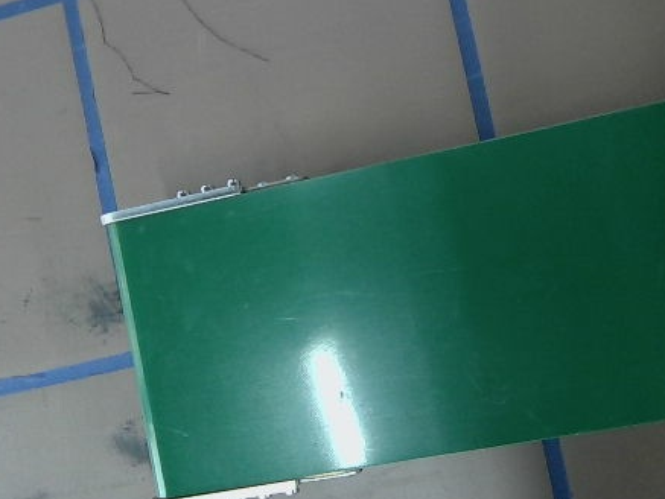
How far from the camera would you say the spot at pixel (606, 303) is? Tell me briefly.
Somewhere near 34.2 centimeters.
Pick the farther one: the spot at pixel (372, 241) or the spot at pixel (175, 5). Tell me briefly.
The spot at pixel (175, 5).
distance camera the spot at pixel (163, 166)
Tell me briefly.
I'd estimate 45.7 centimeters.
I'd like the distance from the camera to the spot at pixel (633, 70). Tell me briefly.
Approximately 39.8 centimeters.
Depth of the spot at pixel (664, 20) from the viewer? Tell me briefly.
Roughly 39.5 centimeters.
